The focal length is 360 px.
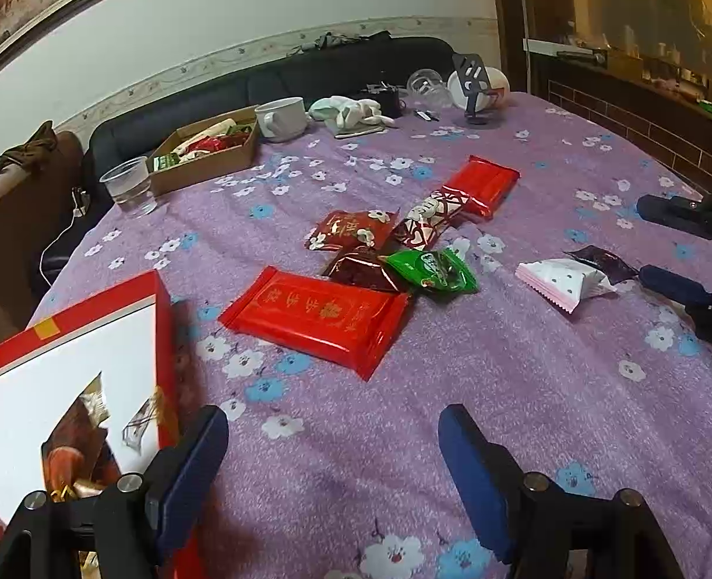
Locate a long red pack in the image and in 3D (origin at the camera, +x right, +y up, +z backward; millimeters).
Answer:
(315, 319), at (-25, -19, -220)

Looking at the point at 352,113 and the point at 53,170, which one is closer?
the point at 352,113

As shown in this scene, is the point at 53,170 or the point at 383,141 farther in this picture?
the point at 53,170

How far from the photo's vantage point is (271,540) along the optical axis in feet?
0.425

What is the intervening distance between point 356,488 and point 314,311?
0.374 feet

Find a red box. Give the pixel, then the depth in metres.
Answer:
(162, 316), 0.223 metres

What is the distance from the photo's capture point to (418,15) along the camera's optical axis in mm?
1447

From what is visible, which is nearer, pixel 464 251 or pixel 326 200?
pixel 464 251

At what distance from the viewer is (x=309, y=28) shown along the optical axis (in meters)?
1.409

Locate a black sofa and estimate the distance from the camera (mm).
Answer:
[233, 95], 1335 mm

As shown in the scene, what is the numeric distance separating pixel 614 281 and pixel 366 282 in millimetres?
195

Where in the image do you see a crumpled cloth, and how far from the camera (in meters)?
[350,109], 0.536 meters

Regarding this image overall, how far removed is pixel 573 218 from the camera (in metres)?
0.300

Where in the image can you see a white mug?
(284, 118)

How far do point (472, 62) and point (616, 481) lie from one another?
1.983ft

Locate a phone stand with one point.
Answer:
(473, 87)

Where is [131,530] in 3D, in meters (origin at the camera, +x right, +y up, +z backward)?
(-0.045, -0.049, -0.050)

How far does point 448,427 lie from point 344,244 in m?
0.207

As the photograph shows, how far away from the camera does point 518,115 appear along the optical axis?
1.834 ft

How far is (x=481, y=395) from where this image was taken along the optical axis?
0.180 metres

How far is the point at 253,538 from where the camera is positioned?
13.0cm

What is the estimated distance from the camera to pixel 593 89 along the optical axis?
921 millimetres

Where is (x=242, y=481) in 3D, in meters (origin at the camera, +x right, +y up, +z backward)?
(-0.056, -0.096, -0.155)
